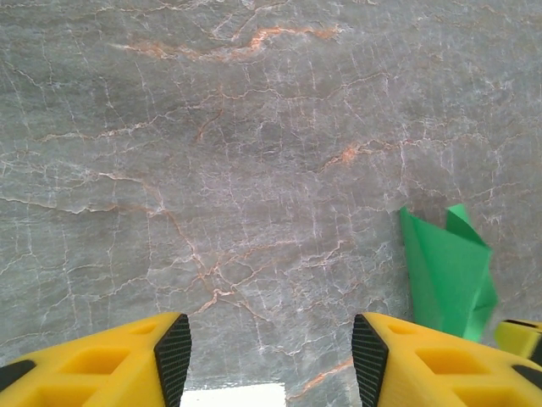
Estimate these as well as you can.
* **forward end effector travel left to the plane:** 0.147 meters
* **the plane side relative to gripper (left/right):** Right
